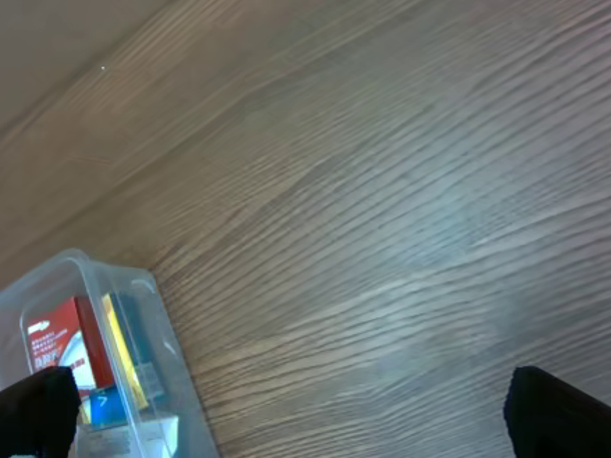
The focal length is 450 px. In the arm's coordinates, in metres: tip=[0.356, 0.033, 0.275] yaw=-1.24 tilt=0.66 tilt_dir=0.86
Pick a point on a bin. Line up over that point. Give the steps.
Bin: pixel (73, 279)
Spot straight below the gripper: (418, 313)
Error right in the image ≈ -0.288 m
Error up in the image ≈ 0.025 m
Image right, in the arm's axes = (cos(yaw), sin(yaw)) = (cos(-1.24), sin(-1.24)) = (0.325, -0.946)
Image up, in the arm's axes = (-sin(yaw), cos(yaw)) = (0.946, 0.325)
Move = error right · image right + error up · image up = -0.288 · (0.325, -0.946) + 0.025 · (0.946, 0.325) = (-0.070, 0.281) m
Target = tip + move = (0.356, 0.033) + (-0.070, 0.281) = (0.286, 0.314) m
Distance to move = √((-0.070)² + 0.281²) = 0.290 m
Lined up already (within 0.02 m)? 0.290 ≥ 0.02, so no
